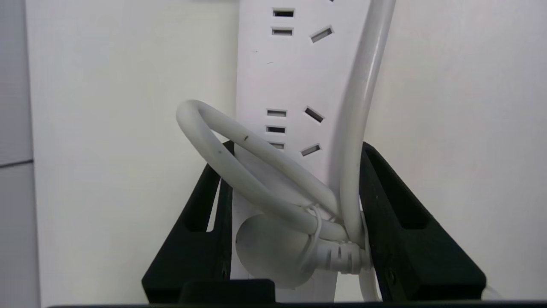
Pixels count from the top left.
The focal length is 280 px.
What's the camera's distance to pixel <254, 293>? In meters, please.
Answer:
About 0.066 m from the camera.
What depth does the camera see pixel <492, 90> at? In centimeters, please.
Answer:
Depth: 17.7 cm.
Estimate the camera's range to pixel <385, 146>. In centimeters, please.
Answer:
Approximately 20.0 cm.
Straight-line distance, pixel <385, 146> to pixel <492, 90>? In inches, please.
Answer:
It comes to 2.9 in.
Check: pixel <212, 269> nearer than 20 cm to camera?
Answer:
Yes
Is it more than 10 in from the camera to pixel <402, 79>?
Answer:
No
